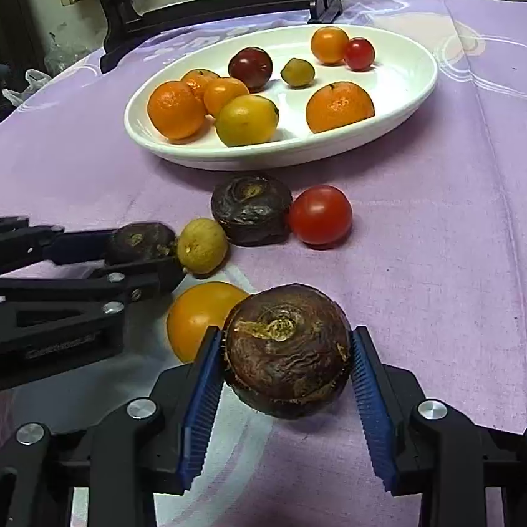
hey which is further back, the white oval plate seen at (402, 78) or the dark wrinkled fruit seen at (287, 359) The white oval plate.
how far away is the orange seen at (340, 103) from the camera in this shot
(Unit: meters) 0.219 metres.
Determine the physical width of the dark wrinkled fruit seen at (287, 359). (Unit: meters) 0.036 metres.
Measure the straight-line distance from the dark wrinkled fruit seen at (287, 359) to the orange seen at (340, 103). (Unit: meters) 0.167 metres.
